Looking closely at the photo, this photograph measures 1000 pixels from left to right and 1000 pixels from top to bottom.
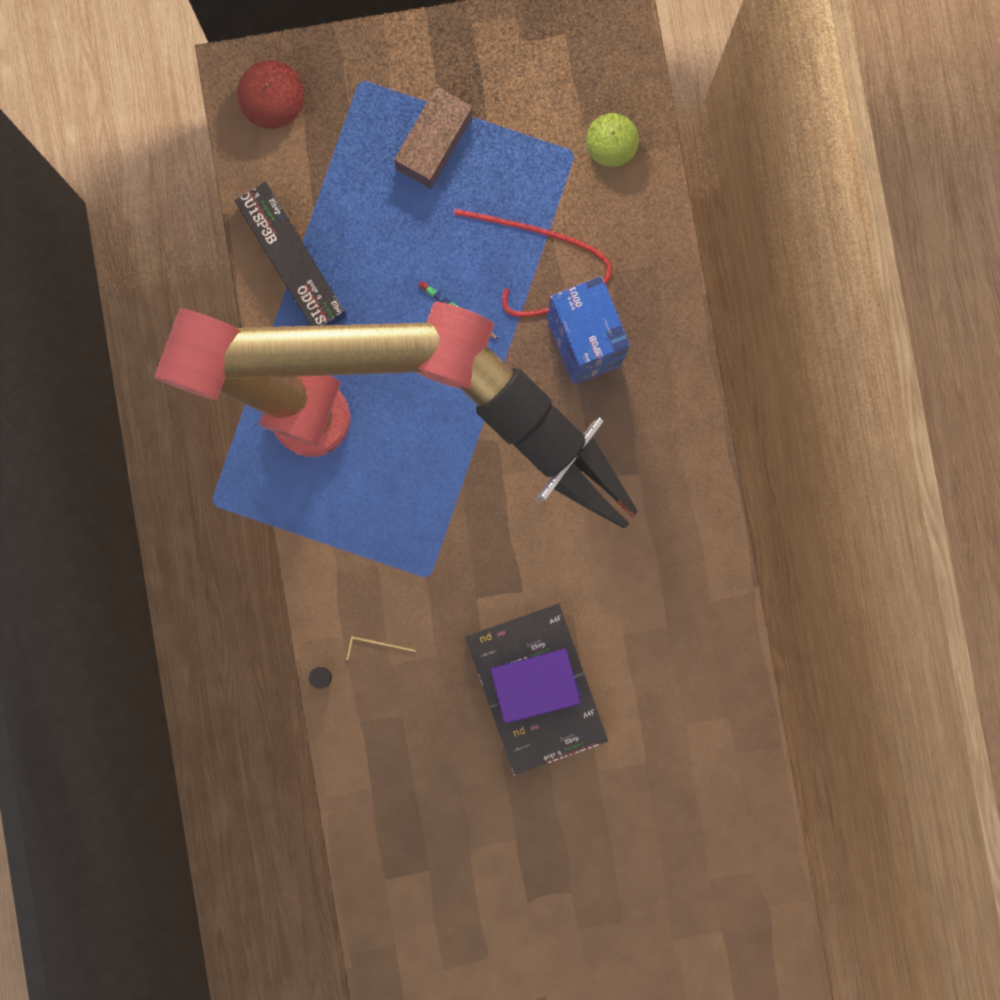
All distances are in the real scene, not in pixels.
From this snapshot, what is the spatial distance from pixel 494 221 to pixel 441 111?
151 millimetres

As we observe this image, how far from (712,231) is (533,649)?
108.1 cm

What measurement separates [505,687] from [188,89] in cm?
135.5

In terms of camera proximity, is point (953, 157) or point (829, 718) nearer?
point (829, 718)

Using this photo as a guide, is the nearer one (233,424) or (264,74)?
(264,74)

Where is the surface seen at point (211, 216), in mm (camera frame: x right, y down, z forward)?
(-468, -460, 3390)

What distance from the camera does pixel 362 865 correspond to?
2.56 meters

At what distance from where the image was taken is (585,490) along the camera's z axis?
239.9cm

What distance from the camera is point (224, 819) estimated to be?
3319mm

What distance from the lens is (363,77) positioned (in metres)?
2.64

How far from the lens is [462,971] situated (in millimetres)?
2556

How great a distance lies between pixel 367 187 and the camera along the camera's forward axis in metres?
2.63

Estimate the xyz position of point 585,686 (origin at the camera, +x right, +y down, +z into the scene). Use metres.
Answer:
(0.104, 0.228, 2.555)

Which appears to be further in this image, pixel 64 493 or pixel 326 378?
pixel 64 493

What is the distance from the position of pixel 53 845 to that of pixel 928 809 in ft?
3.42

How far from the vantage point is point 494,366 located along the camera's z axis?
2.36 meters

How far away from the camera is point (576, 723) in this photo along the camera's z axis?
2552mm
